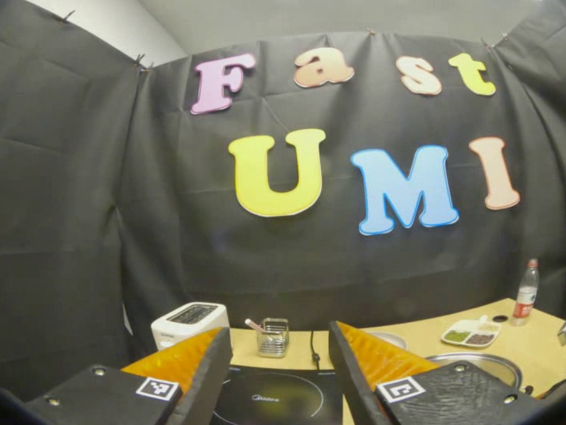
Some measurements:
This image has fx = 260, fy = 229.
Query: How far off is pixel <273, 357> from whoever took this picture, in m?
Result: Maybe 0.624 metres.
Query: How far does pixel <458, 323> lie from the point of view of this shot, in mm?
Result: About 595 millimetres.
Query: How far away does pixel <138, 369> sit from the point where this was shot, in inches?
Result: Maybe 3.3 inches.
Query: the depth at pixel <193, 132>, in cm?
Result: Depth: 98.2 centimetres.
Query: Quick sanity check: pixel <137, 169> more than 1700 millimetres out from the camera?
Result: no
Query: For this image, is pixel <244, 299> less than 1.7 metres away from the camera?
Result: yes
